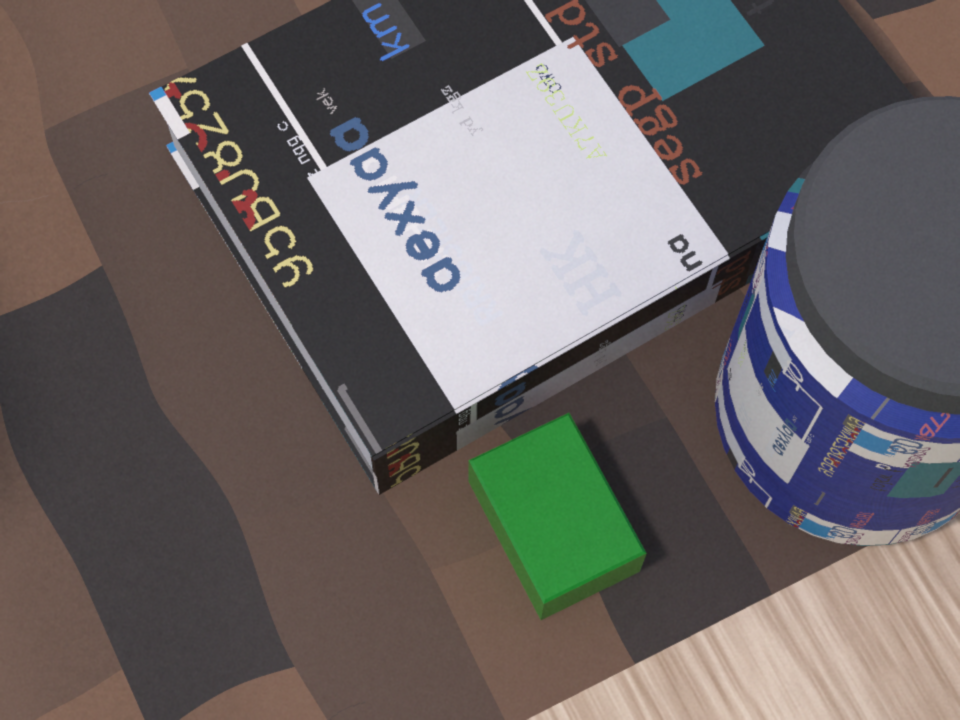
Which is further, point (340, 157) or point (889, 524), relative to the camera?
point (340, 157)

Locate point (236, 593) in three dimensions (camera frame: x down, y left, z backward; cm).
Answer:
(6.3, 6.5, -48.5)

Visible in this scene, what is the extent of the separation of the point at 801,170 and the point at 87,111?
0.689 ft

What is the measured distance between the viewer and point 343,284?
48.2 cm

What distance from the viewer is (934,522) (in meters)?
0.474

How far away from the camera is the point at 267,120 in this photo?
19.68 inches

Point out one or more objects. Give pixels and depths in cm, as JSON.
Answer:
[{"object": "book", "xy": [505, 187], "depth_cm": 49.3}]

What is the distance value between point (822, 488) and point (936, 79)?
15.7 cm

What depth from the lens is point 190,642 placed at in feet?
1.575

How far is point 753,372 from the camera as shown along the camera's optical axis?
1.451ft

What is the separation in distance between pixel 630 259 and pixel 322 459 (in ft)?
0.331

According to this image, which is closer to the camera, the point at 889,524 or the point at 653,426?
the point at 889,524

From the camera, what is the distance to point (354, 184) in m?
0.493

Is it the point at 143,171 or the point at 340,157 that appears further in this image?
the point at 143,171

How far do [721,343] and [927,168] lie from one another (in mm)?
121

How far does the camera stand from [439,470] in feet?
1.633

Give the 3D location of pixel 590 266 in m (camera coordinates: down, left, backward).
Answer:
(-0.025, -0.030, -0.485)

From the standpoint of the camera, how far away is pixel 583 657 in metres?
0.479
